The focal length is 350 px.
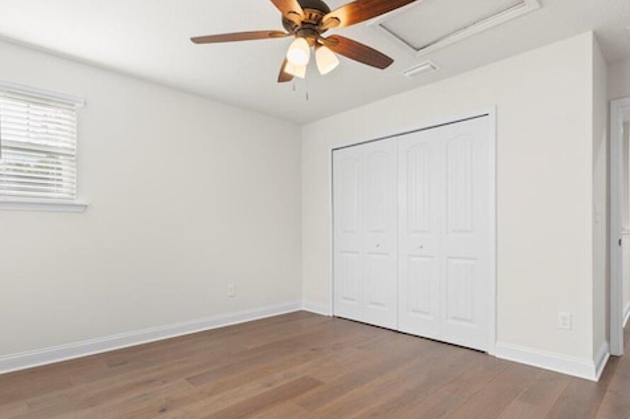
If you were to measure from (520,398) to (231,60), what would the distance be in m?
3.36

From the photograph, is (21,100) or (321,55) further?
(21,100)

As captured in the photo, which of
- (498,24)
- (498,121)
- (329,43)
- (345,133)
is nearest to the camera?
(329,43)

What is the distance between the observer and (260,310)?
437 centimetres

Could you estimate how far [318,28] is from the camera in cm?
212

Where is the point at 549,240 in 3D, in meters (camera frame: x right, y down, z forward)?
(1.87, 0.26, 2.81)

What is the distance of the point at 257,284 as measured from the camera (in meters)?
4.41

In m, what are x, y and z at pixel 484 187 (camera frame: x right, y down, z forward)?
(1.53, -0.18, 3.23)

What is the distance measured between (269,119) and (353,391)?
3.48m

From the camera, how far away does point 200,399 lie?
222 centimetres

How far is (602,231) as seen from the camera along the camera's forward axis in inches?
115

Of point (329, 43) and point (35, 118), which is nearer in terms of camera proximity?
point (329, 43)

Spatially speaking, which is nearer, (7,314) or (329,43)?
(329,43)

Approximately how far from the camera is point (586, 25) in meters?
2.63

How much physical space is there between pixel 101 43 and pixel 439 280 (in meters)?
3.61

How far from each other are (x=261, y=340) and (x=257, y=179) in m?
1.99

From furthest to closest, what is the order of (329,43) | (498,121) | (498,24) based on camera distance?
(498,121)
(498,24)
(329,43)

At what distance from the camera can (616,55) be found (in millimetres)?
3060

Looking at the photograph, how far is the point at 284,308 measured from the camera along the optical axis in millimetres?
4650

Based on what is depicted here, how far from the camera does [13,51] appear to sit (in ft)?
9.40

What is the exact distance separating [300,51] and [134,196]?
228cm

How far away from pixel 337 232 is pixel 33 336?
3229 millimetres

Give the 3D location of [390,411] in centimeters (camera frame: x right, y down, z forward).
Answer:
(46, 124, 207)
